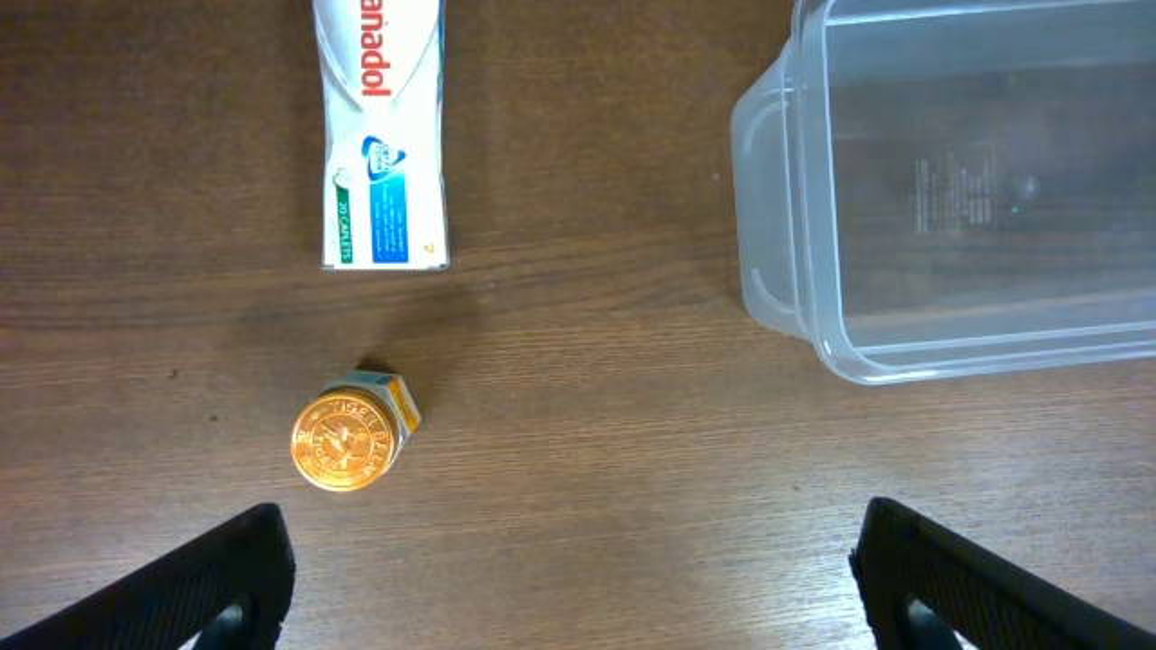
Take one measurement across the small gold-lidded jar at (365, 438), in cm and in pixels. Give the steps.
Real size ≈ 3.7 cm
Edge pixels: (319, 396), (392, 463)
Size in pixels = √((392 - 319)² + (463 - 396)²) = 99 px
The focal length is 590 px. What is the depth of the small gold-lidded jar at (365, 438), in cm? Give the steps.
Depth = focal length × real size / size in pixels = 590 × 3.7 / 99 = 22.1 cm
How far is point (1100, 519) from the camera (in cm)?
31.0
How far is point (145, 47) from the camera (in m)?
0.25
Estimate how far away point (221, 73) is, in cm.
25.6
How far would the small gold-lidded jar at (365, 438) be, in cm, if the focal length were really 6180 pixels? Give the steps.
Depth = focal length × real size / size in pixels = 6180 × 3.7 / 99 = 231.0 cm
